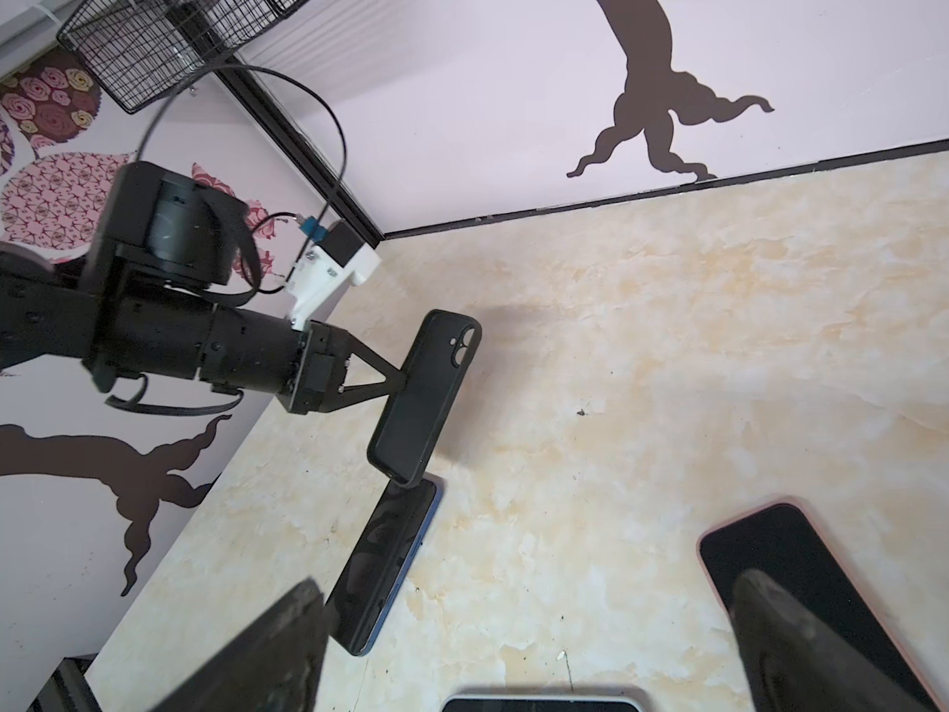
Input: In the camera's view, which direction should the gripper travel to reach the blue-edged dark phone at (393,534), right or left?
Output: Left.
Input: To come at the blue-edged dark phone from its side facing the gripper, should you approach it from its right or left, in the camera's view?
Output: Right.
